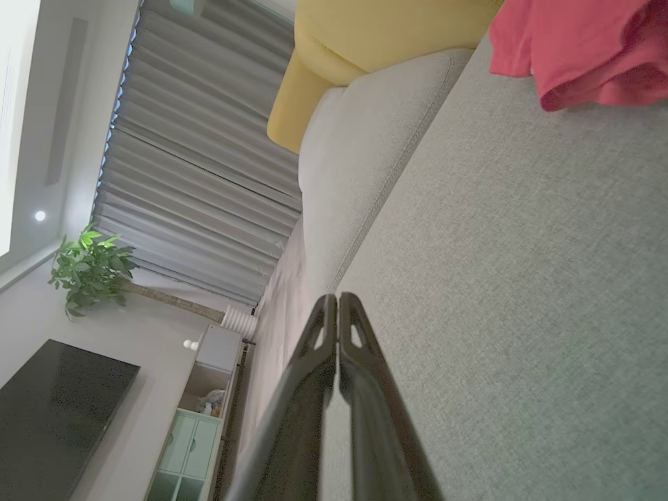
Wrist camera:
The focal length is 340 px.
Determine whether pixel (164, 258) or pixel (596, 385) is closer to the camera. Pixel (596, 385) is the nearer one.
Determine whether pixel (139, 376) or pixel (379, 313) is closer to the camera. Pixel (379, 313) is the nearer one.
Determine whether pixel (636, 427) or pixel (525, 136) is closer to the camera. Pixel (636, 427) is the nearer one.
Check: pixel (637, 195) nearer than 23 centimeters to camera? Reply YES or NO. YES.
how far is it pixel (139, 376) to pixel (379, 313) Roughly 311.9 centimeters in a straight line.
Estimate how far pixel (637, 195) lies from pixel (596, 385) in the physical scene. Best guess: 8.4 centimeters.
